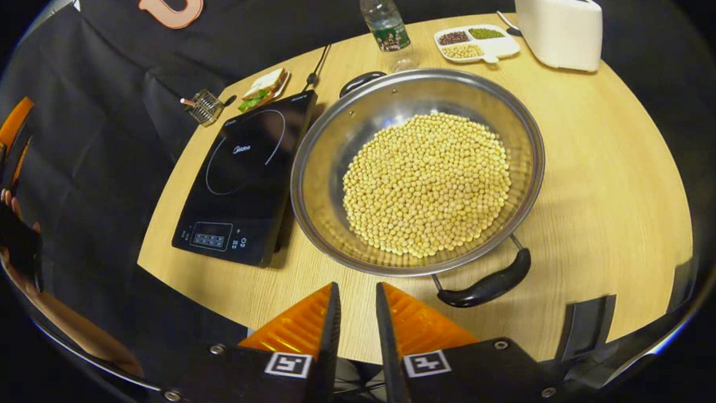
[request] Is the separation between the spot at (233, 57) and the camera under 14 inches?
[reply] No.
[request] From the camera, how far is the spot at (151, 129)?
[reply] 33.8 inches.
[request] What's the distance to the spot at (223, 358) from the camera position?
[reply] 2.5 inches.
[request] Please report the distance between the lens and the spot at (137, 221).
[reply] 32.2 inches.
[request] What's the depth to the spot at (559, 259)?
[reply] 7.6 inches.
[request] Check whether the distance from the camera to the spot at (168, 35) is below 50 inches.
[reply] Yes.
